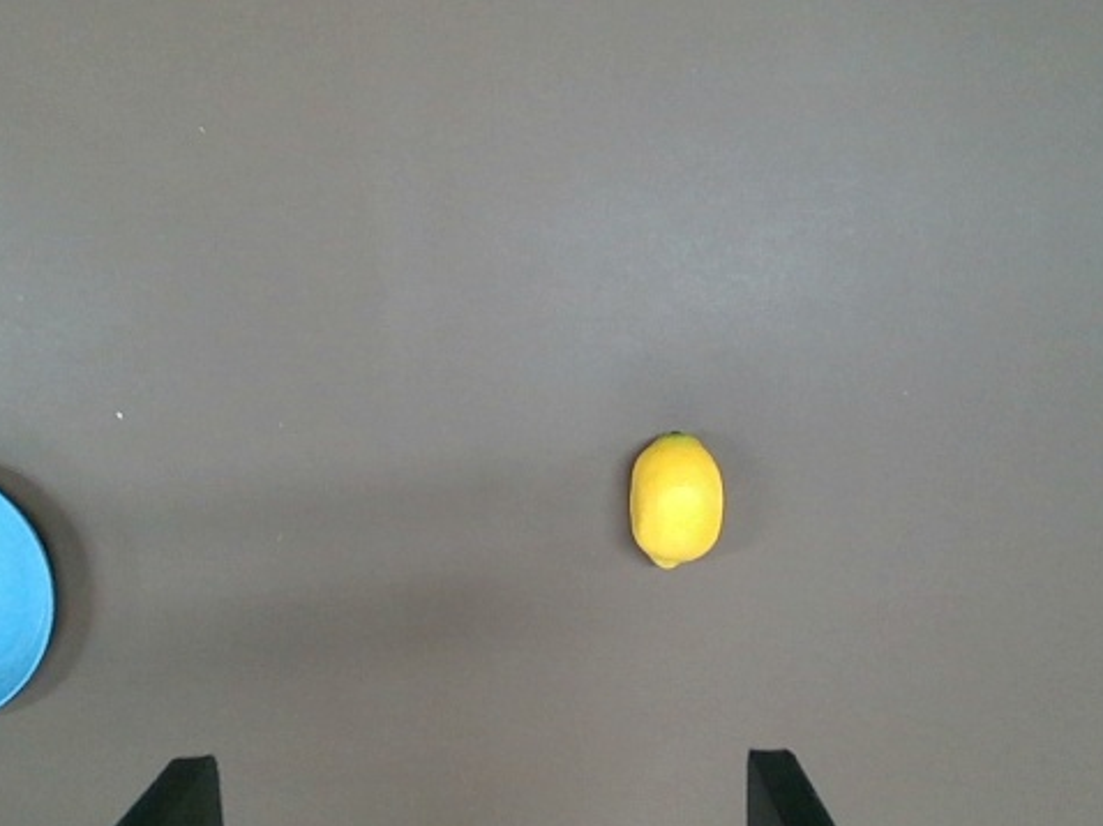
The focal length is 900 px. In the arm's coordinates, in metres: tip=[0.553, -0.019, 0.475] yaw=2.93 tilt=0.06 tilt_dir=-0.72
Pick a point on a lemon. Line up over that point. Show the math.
Lemon: pixel (679, 476)
Where the gripper would land: (555, 468)
Gap right in the image ≈ 0.082 m
Gap up in the image ≈ 0.001 m
Image right, in the arm's axes = (cos(yaw), sin(yaw)) = (cos(2.93), sin(2.93)) = (-0.978, 0.210)
Image up, in the arm's axes = (-sin(yaw), cos(yaw)) = (-0.210, -0.978)
Move = gap right × image right + gap up × image up = 0.082 × (-0.978, 0.210) + 0.001 × (-0.210, -0.978) = (-0.080, 0.016) m
Goal = tip + move = (0.553, -0.019) + (-0.080, 0.016) = (0.473, -0.003) m
Distance to move = √((-0.080)² + 0.016²) = 0.082 m
Lined up before the move (within 0.02 m)? 0.082 ≥ 0.02, so no
